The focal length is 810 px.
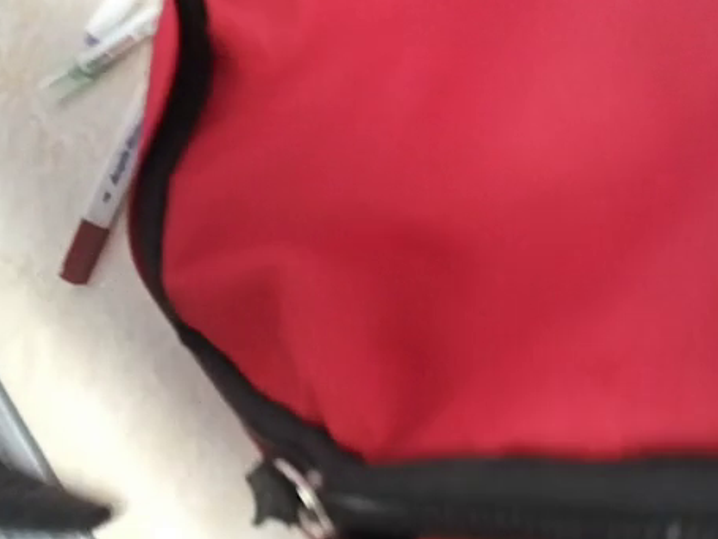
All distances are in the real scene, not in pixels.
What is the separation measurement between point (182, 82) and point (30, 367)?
0.622ft

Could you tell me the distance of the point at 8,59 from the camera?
476mm

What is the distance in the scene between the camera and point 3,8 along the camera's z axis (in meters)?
0.504

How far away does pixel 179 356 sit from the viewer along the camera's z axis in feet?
0.963

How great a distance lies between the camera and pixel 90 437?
324 mm

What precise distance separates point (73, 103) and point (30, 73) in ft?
0.242

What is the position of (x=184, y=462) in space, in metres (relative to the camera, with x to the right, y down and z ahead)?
(-0.062, 0.069, 0.280)

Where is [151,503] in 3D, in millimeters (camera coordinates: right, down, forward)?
(-77, 88, 289)

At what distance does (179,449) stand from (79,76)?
206 mm

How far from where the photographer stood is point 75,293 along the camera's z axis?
35.5cm

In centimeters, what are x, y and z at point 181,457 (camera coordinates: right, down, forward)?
(-6.4, 6.8, 28.2)

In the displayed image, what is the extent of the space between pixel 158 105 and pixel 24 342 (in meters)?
0.186

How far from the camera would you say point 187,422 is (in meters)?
0.283

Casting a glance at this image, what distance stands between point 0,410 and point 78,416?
0.081 metres

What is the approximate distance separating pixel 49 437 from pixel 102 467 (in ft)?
0.159

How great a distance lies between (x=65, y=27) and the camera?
42.4cm

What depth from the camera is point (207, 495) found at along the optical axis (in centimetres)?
26.8

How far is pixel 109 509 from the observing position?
5.45 inches
